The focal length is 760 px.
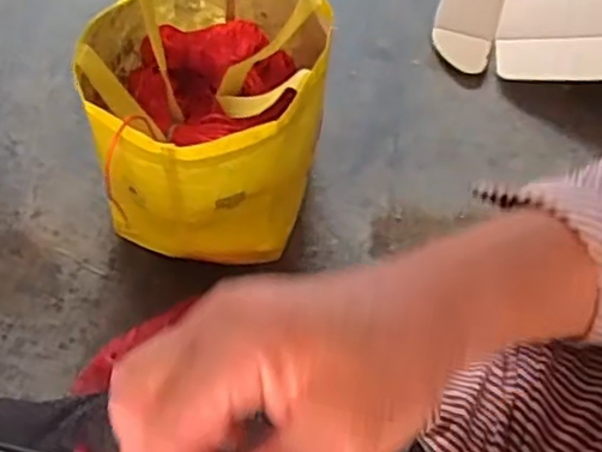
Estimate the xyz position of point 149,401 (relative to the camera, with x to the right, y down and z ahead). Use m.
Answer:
(-0.052, 0.060, 0.264)

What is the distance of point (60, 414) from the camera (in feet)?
1.699

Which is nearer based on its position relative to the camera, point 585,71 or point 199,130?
point 199,130

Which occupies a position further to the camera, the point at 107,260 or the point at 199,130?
the point at 107,260

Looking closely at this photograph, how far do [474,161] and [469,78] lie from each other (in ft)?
0.398

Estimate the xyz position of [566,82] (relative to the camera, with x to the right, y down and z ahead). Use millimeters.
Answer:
(306, -168, 910)

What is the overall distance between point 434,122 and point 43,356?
51.5cm

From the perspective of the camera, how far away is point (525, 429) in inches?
14.26

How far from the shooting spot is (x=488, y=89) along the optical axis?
0.938m

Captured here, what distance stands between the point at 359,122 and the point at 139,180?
0.341m

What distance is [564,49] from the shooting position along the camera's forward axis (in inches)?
36.63

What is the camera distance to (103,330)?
2.570 feet

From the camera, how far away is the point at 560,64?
92.1cm

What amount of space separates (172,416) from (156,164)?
39.0 centimetres

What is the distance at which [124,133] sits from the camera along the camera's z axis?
0.600 meters

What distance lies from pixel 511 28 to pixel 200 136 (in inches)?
18.39

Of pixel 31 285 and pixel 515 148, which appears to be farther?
pixel 515 148

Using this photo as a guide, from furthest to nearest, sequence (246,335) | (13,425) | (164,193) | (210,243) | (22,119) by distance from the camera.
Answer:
1. (22,119)
2. (210,243)
3. (164,193)
4. (13,425)
5. (246,335)

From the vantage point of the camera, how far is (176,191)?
665 millimetres

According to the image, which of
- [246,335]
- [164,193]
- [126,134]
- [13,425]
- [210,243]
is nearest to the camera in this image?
[246,335]

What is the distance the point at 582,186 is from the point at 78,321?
0.586m

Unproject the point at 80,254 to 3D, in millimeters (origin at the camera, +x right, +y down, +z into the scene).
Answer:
(-242, 32, 821)

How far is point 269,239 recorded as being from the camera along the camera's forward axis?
799mm
